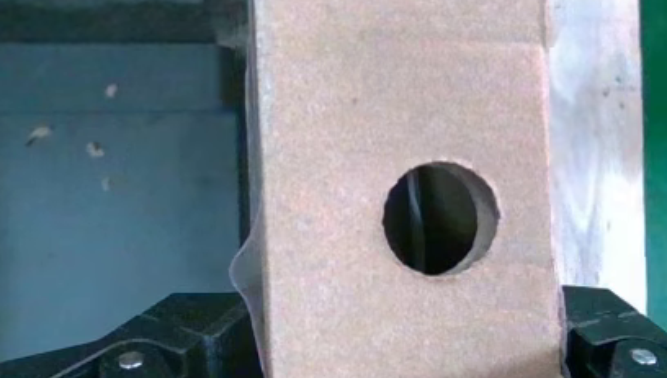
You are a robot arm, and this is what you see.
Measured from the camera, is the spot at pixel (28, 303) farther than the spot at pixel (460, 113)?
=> Yes
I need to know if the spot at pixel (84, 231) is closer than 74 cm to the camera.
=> Yes
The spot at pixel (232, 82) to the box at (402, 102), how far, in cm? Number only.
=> 33.1
